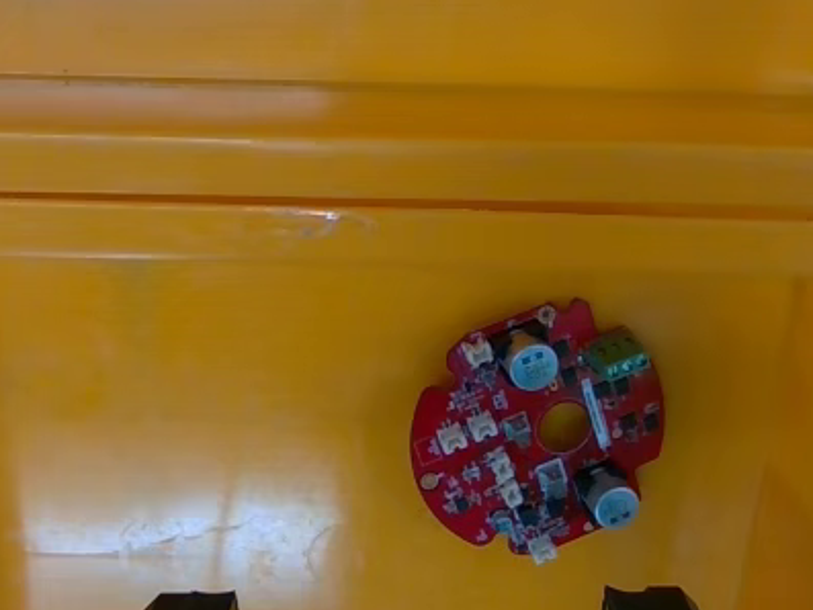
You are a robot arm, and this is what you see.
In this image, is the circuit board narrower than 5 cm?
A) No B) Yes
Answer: A) No
